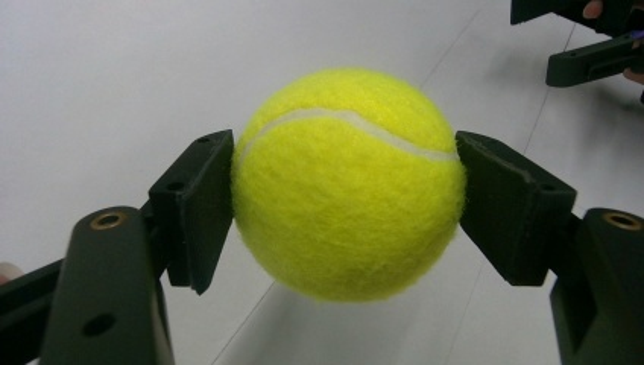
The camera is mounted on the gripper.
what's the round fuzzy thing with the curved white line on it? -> a tennis ball
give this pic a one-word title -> Grasp
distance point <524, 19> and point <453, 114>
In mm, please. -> 108 millimeters
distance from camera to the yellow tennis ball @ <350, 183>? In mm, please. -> 79 millimeters
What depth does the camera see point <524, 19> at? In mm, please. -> 273 millimeters
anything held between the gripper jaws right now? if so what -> yes, a yellow tennis ball
